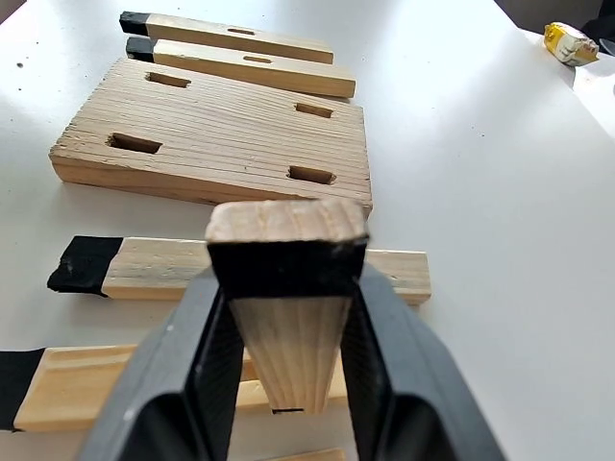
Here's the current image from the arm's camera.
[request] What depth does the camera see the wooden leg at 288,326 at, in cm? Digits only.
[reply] 8.2
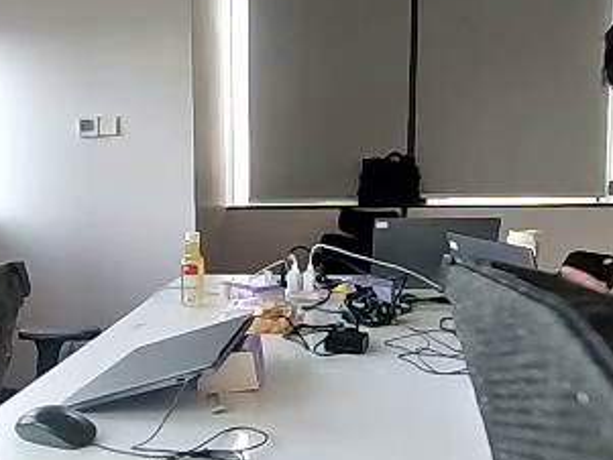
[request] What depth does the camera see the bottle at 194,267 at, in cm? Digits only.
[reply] 152.6
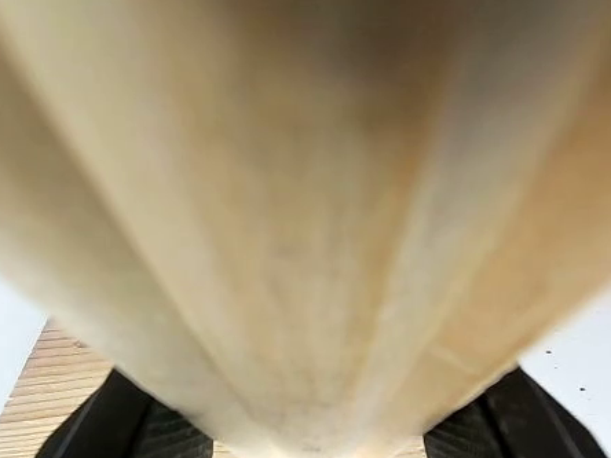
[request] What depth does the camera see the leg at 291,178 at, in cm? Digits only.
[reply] 3.9
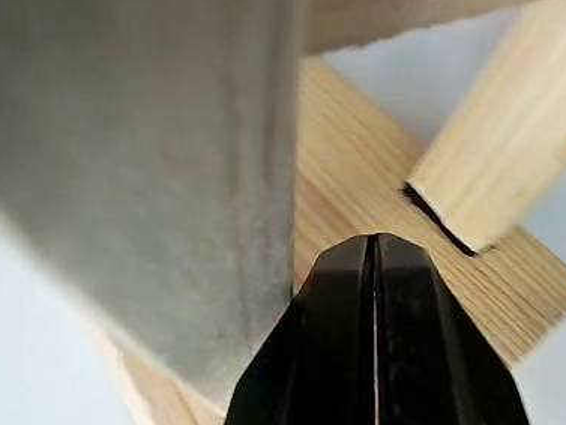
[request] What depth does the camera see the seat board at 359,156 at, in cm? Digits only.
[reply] 20.7
